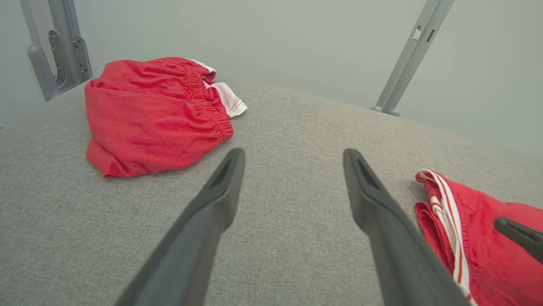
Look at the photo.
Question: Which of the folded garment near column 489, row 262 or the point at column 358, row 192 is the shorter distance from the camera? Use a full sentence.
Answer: Depth-wise, of the folded garment near column 489, row 262 and the point at column 358, row 192, the nearer is the point at column 358, row 192.

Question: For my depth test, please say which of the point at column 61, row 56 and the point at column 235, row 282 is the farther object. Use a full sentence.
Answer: From the camera's viewpoint, the farther of the point at column 61, row 56 and the point at column 235, row 282 is the point at column 61, row 56.

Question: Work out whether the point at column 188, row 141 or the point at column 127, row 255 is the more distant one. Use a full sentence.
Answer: Of the point at column 188, row 141 and the point at column 127, row 255, the camera is farther from the point at column 188, row 141.

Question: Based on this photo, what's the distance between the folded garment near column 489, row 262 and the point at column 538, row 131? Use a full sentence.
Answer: The distance of the folded garment near column 489, row 262 from the point at column 538, row 131 is about 0.953 m.

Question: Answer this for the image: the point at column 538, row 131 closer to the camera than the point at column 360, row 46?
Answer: no

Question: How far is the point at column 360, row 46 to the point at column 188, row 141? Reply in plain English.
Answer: Straight-line distance, the point at column 360, row 46 to the point at column 188, row 141: 0.614 m.

